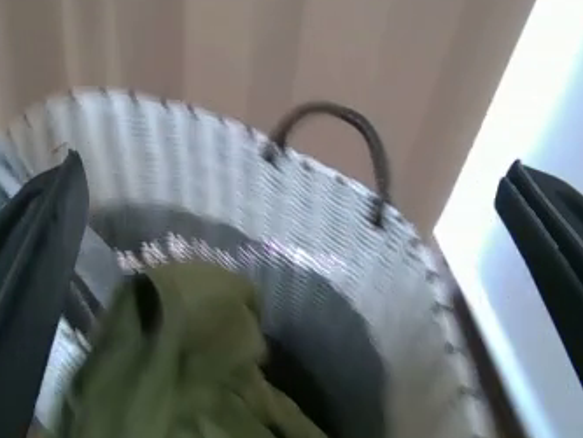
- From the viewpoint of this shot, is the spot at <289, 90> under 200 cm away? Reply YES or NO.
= YES
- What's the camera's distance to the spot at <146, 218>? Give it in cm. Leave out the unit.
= 65.3
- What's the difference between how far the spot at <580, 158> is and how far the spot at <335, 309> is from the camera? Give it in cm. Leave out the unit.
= 13.2
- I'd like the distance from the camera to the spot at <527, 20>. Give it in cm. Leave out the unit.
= 78.7
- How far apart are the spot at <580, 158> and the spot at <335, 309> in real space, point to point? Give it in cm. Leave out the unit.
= 37.0
